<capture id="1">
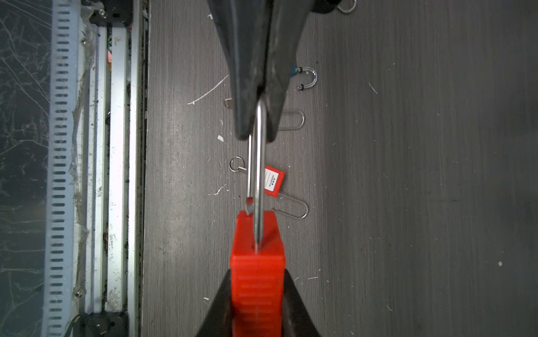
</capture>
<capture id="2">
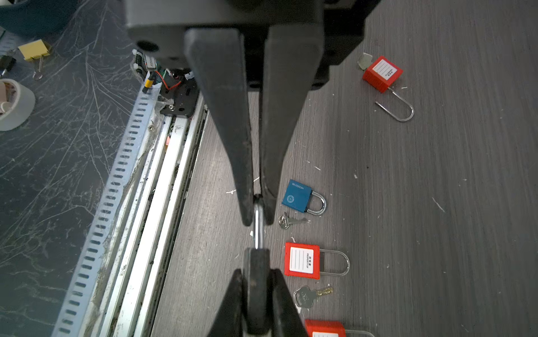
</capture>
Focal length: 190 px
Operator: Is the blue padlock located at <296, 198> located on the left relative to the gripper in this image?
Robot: no
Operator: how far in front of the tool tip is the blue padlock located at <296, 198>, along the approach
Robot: about 16.7 centimeters
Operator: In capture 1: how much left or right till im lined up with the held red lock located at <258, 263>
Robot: right: 0.1 centimeters
